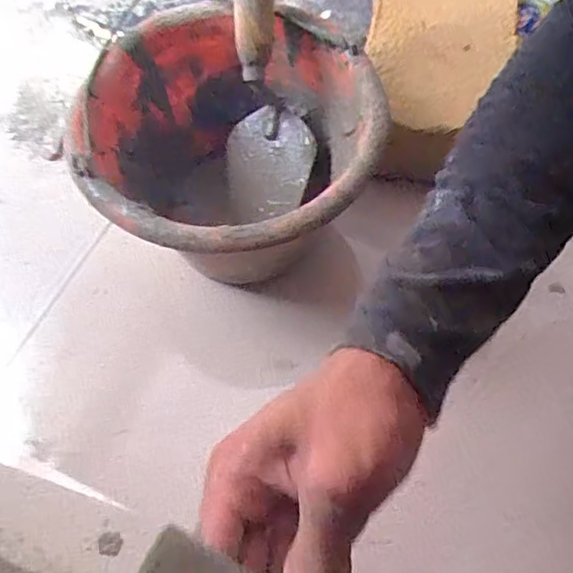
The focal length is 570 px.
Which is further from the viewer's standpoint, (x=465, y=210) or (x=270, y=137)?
(x=270, y=137)

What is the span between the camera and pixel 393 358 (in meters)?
0.260

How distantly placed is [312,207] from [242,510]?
217mm

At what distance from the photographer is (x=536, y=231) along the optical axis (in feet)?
1.017

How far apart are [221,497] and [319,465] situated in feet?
0.159

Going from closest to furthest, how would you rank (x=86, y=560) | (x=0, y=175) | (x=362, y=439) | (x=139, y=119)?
1. (x=362, y=439)
2. (x=86, y=560)
3. (x=139, y=119)
4. (x=0, y=175)

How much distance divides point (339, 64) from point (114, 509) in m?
0.406

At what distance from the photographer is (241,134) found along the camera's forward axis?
52.5 cm

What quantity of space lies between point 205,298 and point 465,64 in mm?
344

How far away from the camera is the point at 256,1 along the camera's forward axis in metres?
0.450

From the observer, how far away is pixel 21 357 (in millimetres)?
523

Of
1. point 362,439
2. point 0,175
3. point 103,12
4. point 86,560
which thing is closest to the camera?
point 362,439

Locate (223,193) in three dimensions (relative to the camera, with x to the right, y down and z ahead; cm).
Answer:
(-6.7, -9.9, 60.4)

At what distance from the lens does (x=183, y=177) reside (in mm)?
574

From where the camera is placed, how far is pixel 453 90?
0.544m

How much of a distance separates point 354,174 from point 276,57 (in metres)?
0.153

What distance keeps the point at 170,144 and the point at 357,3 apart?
33.7 cm

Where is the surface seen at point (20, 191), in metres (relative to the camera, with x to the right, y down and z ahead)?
(-0.283, -0.101, 0.612)

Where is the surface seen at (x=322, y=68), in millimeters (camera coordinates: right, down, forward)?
(31, -186, 486)

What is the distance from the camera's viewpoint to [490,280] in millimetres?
289

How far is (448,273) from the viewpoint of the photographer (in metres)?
0.283

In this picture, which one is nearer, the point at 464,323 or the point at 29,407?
the point at 464,323

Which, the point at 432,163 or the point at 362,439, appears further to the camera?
the point at 432,163
